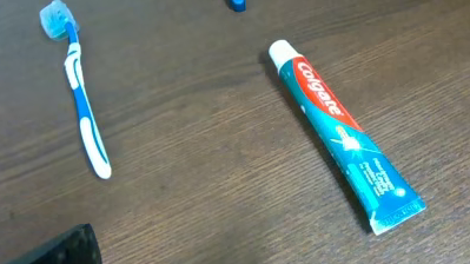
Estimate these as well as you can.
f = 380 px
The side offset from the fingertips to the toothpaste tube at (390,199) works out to 6.0 cm right.
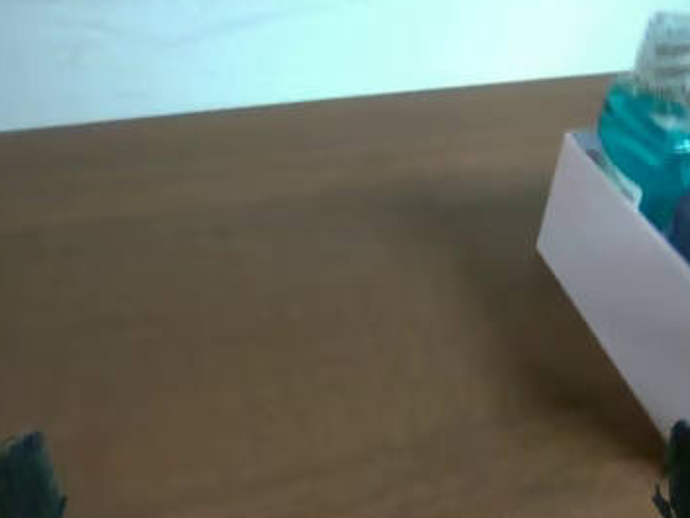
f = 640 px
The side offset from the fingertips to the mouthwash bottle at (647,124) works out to 14.4 cm right.
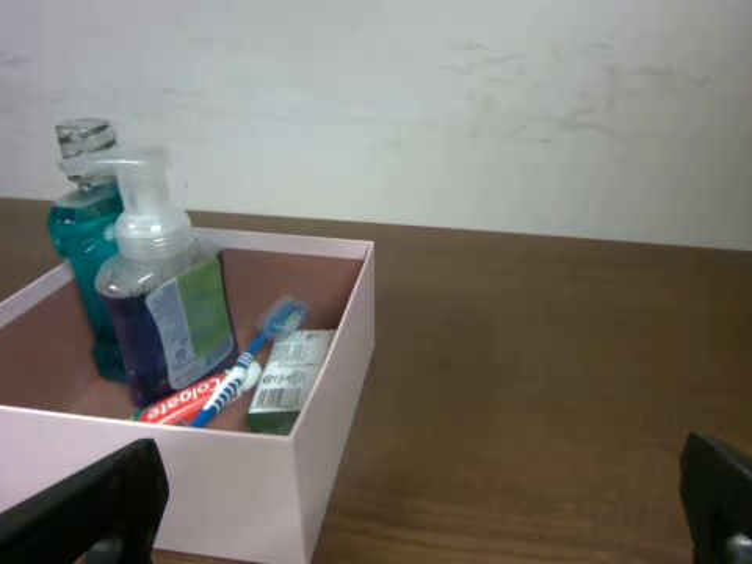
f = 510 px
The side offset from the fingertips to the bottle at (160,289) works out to 14.9 cm left.
